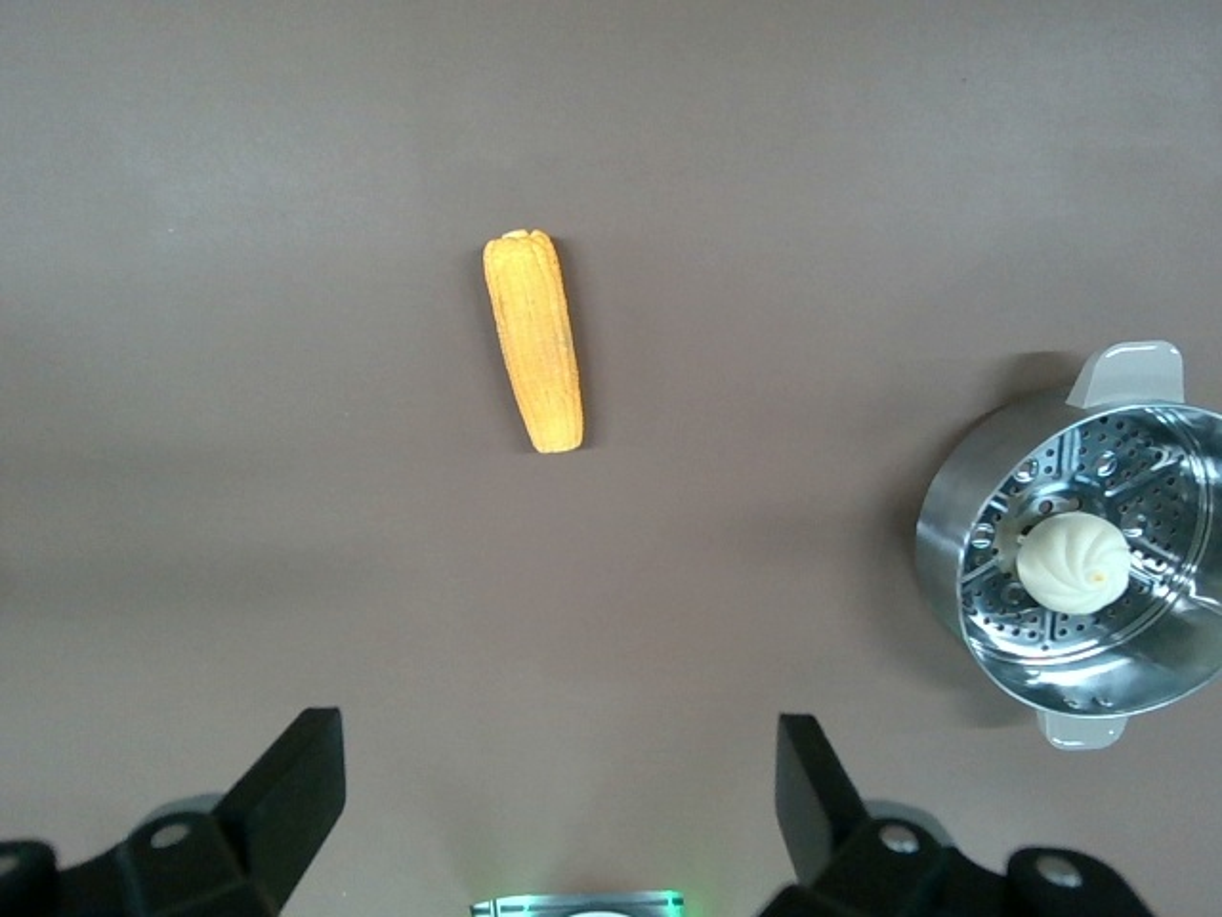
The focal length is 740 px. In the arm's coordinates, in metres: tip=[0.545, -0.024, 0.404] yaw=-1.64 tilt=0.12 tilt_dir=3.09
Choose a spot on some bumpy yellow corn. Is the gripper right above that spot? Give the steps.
Bumpy yellow corn: at (520, 258)
Spot straight below the gripper: (594, 413)
Error right in the image ≈ -0.047 m
Error up in the image ≈ 0.112 m
Image right, in the arm's axes = (cos(yaw), sin(yaw)) = (cos(-1.64), sin(-1.64)) = (-0.069, -0.998)
Image up, in the arm's axes = (-sin(yaw), cos(yaw)) = (0.998, -0.069)
Move = error right * image right + error up * image up = -0.047 * (-0.069, -0.998) + 0.112 * (0.998, -0.069) = (0.115, 0.039) m
Goal = tip + move = (0.545, -0.024) + (0.115, 0.039) = (0.660, 0.015) m
Distance to move = sqrt(0.115^2 + 0.039^2) = 0.121 m
Lined up (within 0.02 m)? 0.121 >= 0.02, so no
